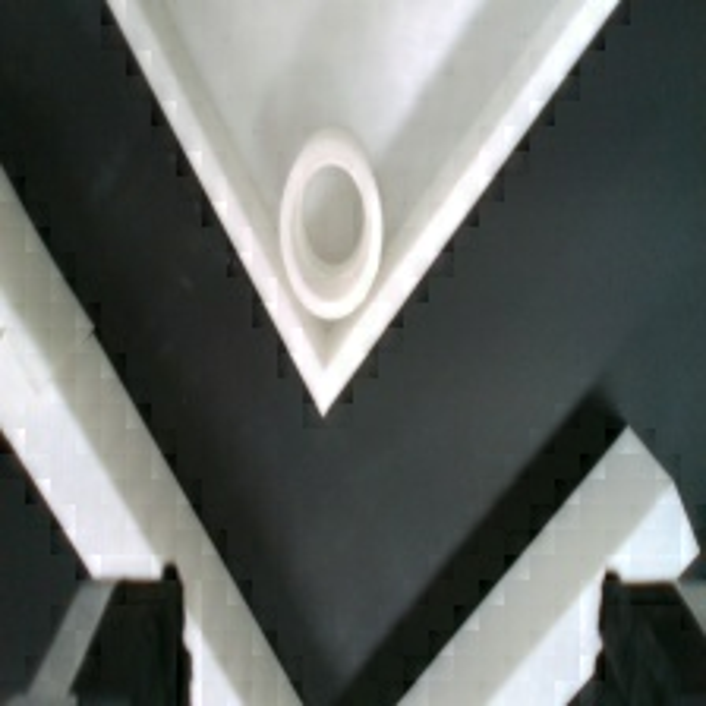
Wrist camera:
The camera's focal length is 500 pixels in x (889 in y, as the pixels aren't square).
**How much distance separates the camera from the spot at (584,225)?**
It's roughly 18.8 cm from the lens.

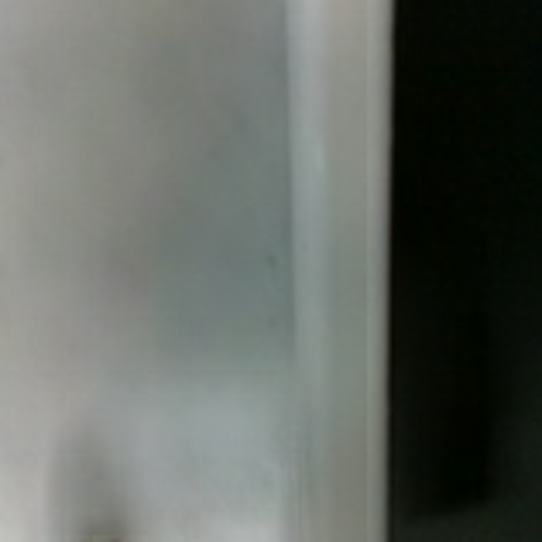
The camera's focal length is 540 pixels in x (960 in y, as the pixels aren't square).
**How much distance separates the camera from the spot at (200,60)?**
It's roughly 8.4 cm from the lens.

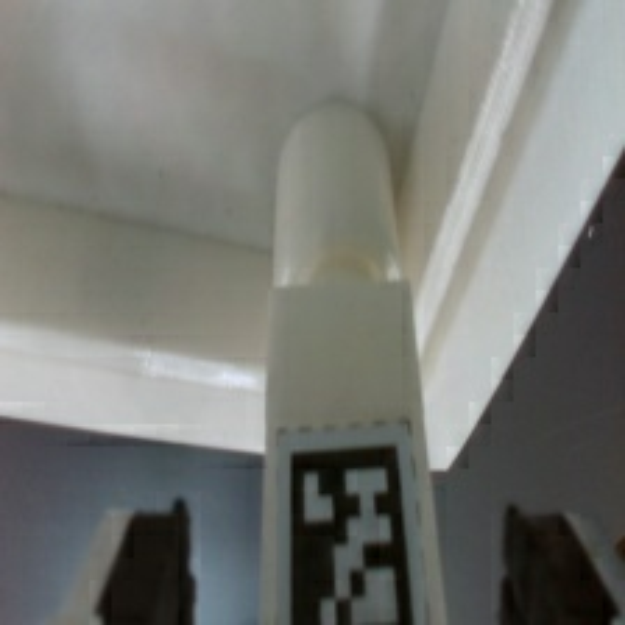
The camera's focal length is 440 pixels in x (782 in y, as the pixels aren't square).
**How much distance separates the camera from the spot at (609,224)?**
It's roughly 14.2 cm from the lens.

